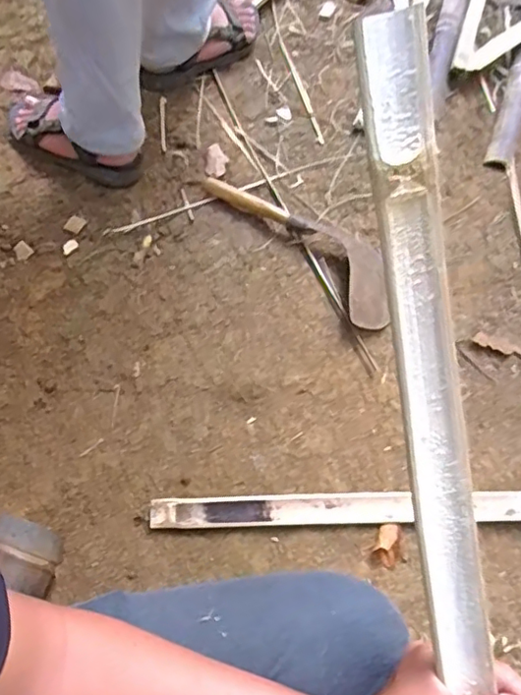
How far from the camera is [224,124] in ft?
3.814

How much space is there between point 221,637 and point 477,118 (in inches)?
45.04

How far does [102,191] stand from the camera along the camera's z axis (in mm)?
1034

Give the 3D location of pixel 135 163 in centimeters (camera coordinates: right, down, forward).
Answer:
(-23.0, -29.9, 103.5)

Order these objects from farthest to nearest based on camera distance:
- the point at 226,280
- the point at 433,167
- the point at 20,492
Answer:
the point at 226,280
the point at 20,492
the point at 433,167

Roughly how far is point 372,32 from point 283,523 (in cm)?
55.6

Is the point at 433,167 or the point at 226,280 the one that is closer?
the point at 433,167

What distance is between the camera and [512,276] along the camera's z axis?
1061 millimetres

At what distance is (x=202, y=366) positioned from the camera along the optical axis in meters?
0.865

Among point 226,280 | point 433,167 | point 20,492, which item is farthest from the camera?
point 226,280

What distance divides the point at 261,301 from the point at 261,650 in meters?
0.605

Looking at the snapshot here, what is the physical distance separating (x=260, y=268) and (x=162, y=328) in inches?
7.70

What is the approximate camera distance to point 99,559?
27.12 inches

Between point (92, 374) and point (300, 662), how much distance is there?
1.773 ft

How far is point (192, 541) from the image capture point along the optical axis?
0.714 metres

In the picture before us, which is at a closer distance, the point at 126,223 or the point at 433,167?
the point at 433,167

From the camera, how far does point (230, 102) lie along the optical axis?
1.208 m

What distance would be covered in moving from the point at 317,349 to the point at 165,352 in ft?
0.753

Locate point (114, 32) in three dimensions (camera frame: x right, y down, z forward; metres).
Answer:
(-0.237, -0.458, 0.943)

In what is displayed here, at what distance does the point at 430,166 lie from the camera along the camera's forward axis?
359mm

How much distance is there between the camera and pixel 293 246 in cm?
101.9

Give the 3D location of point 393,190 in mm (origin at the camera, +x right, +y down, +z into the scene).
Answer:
(66, -79, 358)
